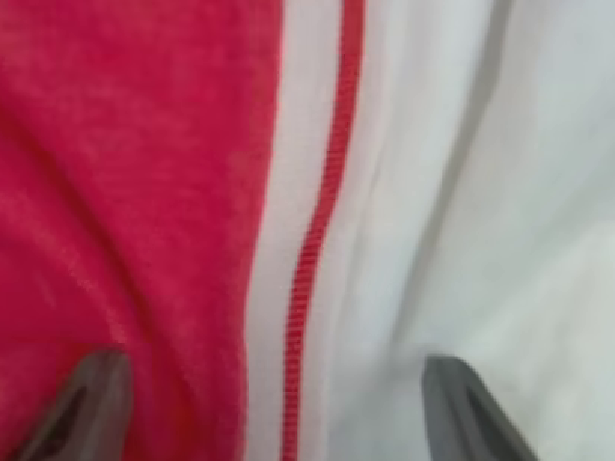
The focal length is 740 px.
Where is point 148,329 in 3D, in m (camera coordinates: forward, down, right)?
(0.104, 0.015, -0.023)

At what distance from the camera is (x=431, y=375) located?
0.327ft

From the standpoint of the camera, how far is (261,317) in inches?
4.01

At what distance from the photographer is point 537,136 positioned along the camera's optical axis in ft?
0.33

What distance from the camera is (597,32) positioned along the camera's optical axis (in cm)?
10.0

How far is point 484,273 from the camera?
105 millimetres

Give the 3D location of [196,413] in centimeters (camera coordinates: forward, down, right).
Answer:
(10.3, 2.6, -1.6)

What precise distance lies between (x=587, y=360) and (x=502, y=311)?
1.4 cm

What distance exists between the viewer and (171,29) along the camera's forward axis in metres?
0.10

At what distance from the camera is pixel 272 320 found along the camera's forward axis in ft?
0.33

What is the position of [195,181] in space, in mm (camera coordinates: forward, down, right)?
(105, -7, -16)

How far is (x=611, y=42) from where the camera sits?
0.10 metres

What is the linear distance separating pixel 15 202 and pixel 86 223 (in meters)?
0.01

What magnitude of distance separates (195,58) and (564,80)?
49 millimetres

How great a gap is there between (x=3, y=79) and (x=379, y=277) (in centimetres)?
5.9

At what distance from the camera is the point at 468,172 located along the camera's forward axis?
0.10 m
